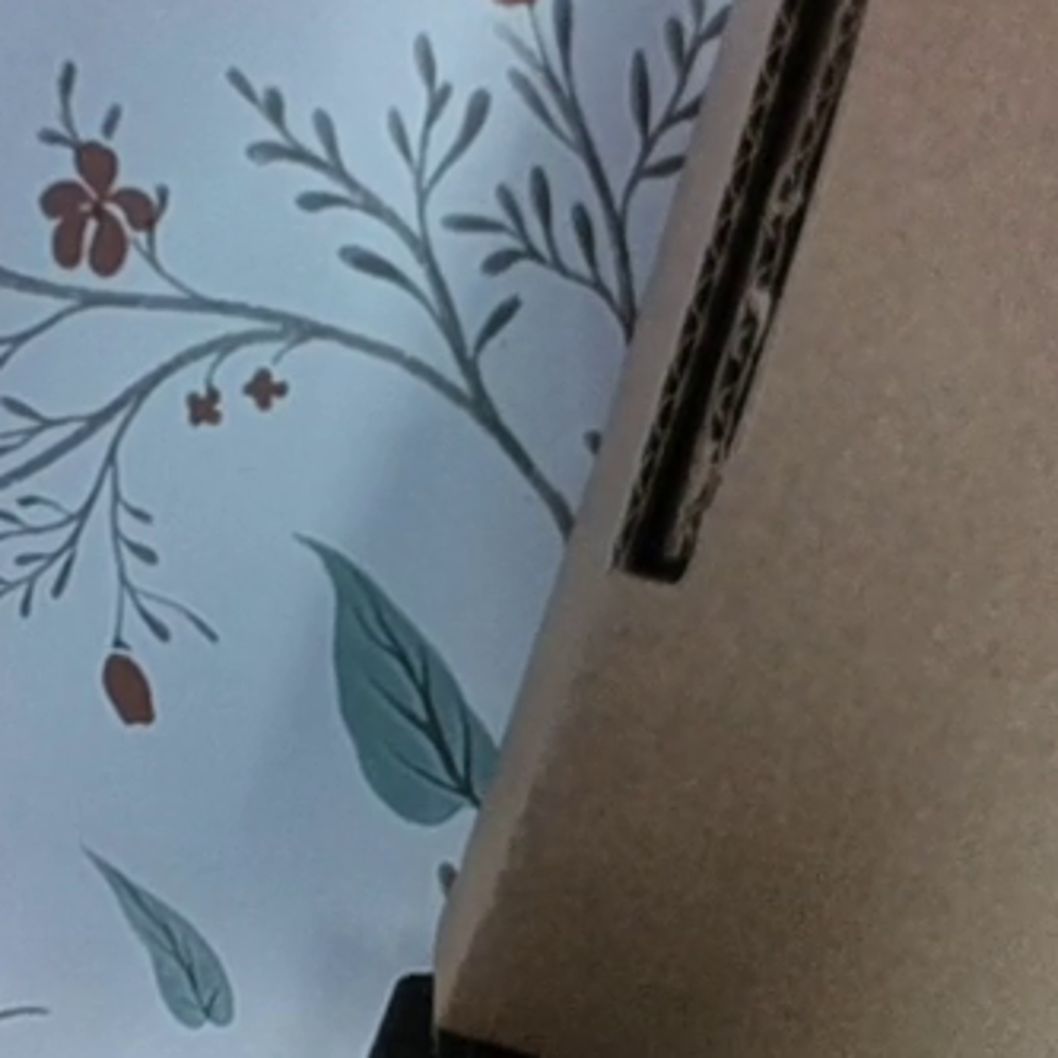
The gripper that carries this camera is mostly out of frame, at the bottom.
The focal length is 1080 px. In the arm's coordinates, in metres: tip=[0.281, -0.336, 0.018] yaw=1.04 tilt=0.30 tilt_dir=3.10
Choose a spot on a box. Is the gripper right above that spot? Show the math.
Box: at (980, 830)
Spot straight below the gripper: (478, 923)
Offset right in the picture: about 0.040 m
Offset up in the picture: about 0.029 m
Picture right, in the arm's axes = (cos(yaw), sin(yaw)) = (cos(1.04), sin(1.04)) = (0.506, 0.862)
Picture up, in the arm's axes = (-sin(yaw), cos(yaw)) = (-0.862, 0.506)
Move = offset right * picture right + offset up * picture up = 0.040 * (0.506, 0.862) + 0.029 * (-0.862, 0.506) = (-0.005, 0.049) m
New position = tip + move = (0.281, -0.336) + (-0.005, 0.049) = (0.276, -0.287) m
Length of the move = sqrt((-0.005)^2 + 0.049^2) = 0.049 m
Lined up (within 0.02 m)? 0.049 >= 0.02, so no
